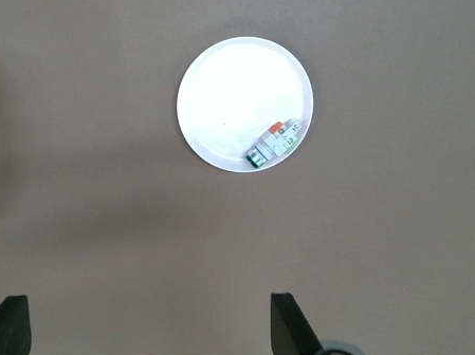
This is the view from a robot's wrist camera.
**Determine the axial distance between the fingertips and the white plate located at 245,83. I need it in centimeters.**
I'd say 41.7 centimeters.

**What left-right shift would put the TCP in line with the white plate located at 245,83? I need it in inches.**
Close to 4.3 inches right.

